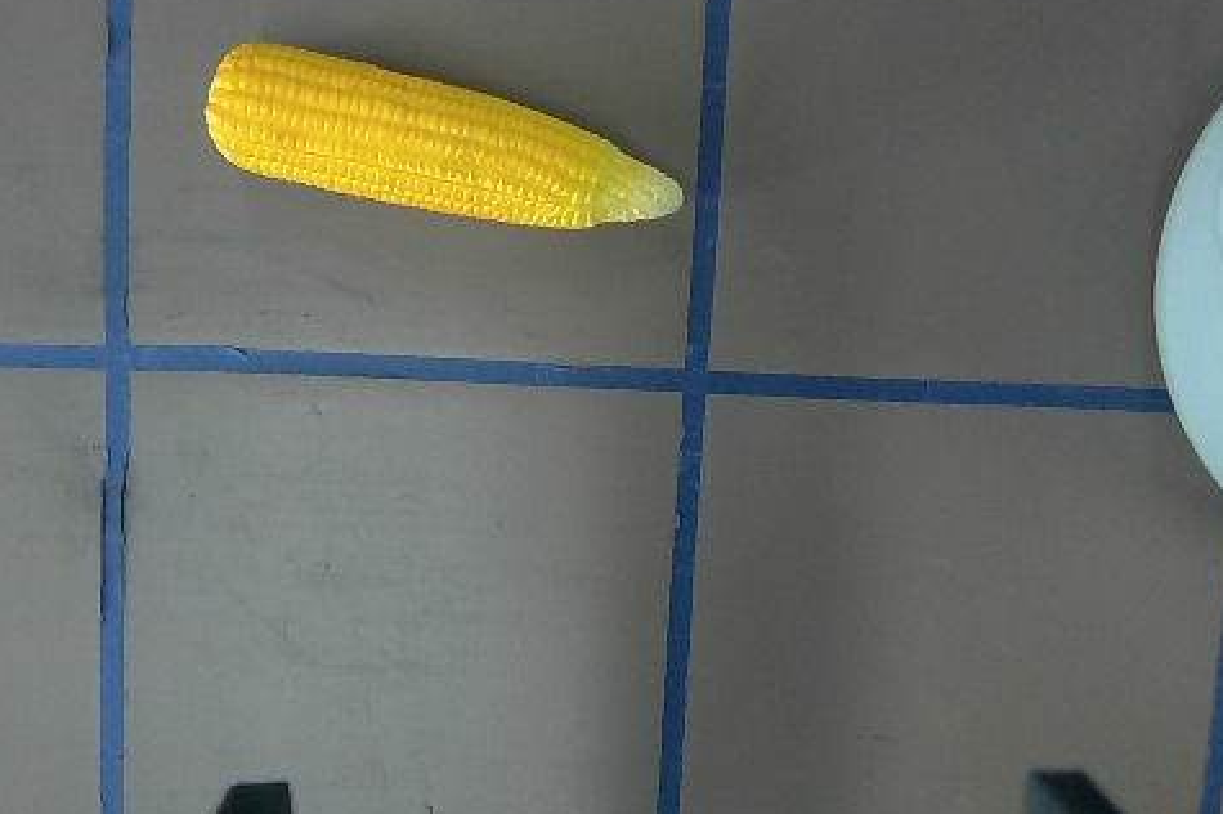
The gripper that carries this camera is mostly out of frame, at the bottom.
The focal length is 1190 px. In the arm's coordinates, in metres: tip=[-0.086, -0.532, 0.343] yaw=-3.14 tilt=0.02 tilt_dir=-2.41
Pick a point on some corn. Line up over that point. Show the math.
Corn: pixel (346, 127)
Going straight down, the gripper lands at: (574, 438)
Offset right in the picture ≈ -0.085 m
Offset up in the picture ≈ 0.124 m
Picture right, in the arm's axes = (cos(yaw), sin(yaw)) = (cos(-3.14), sin(-3.14)) = (-1.000, -0.002)
Picture up, in the arm's axes = (-sin(yaw), cos(yaw)) = (0.002, -1.000)
Move = offset right · picture right + offset up · picture up = -0.085 · (-1.000, -0.002) + 0.124 · (0.002, -1.000) = (0.085, -0.124) m
Goal = tip + move = (-0.086, -0.532) + (0.085, -0.124) = (-0.001, -0.656) m
Length of the move = √(0.085² + (-0.124)²) = 0.150 m
Already lined up (within 0.02 m)? 0.150 ≥ 0.02, so no
